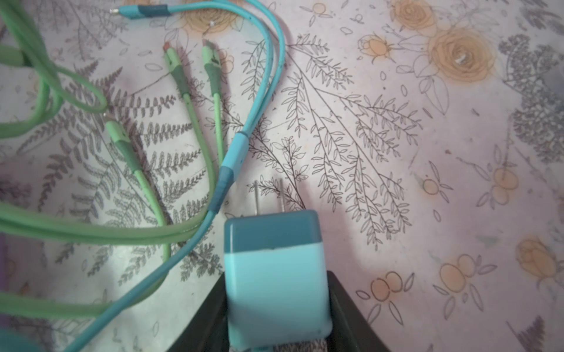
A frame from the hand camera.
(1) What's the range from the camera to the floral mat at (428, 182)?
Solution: 11.0 cm
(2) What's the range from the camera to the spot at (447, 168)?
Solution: 11.2 cm
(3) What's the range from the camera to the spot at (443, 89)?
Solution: 12.3 cm
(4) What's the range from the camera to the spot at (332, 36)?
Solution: 13.5 cm
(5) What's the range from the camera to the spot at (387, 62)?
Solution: 12.9 cm
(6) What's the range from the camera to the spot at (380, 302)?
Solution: 9.8 cm
